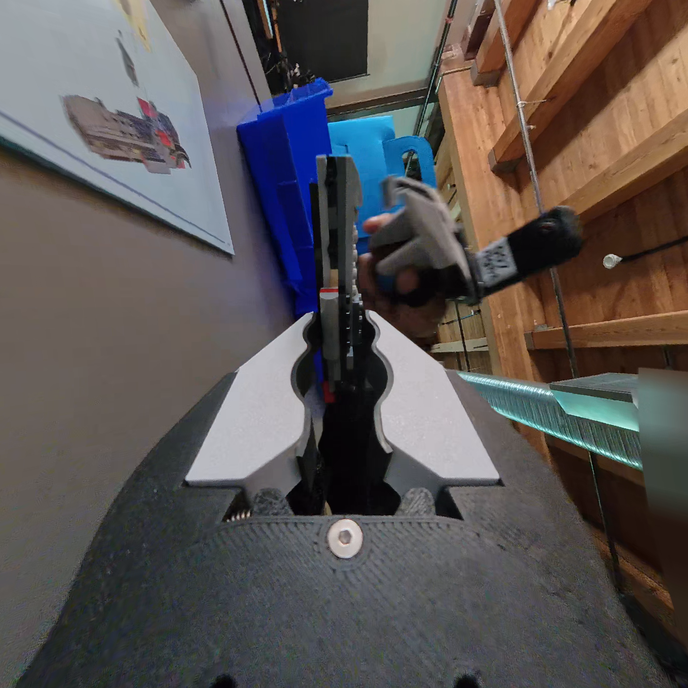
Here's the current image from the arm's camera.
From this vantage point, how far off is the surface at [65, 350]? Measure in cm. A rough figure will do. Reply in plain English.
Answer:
The surface at [65, 350] has a depth from the camera of 8 centimetres.
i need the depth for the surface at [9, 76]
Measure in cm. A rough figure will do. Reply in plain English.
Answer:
Seen from the camera, the surface at [9, 76] lies at a depth of 8 centimetres.
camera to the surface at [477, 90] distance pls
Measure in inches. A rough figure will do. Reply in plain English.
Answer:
The surface at [477, 90] sits 156 inches from the camera.
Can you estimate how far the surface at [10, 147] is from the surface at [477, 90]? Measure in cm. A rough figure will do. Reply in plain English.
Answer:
The distance of the surface at [477, 90] from the surface at [10, 147] is about 554 centimetres.
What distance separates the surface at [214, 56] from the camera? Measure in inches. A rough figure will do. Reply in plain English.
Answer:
Relative to the camera, the surface at [214, 56] sits at a depth of 10 inches.
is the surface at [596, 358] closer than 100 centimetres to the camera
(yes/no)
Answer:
No
